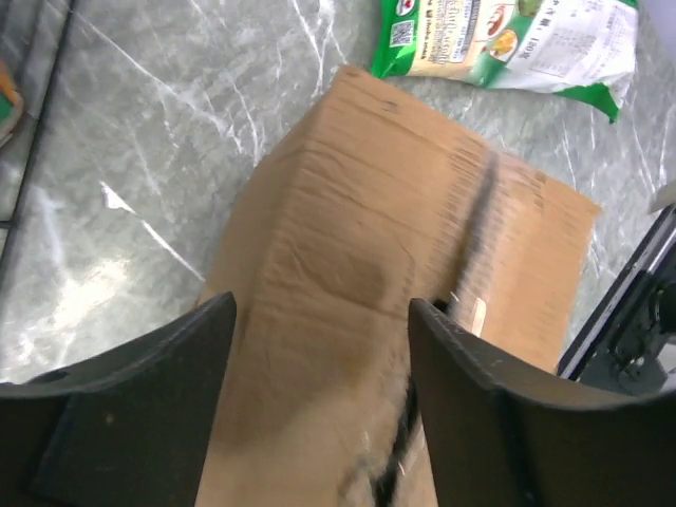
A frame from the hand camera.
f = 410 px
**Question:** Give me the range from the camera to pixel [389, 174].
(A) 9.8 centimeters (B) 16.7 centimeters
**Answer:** B

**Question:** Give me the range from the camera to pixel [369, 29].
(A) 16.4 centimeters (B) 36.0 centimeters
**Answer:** B

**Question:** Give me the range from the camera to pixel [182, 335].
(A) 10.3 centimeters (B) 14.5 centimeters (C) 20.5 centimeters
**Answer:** A

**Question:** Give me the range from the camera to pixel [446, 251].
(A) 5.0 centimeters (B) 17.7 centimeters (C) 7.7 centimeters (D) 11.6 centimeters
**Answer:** B

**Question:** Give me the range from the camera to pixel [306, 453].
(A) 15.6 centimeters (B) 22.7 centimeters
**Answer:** A

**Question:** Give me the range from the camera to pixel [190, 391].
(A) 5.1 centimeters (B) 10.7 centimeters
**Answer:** B

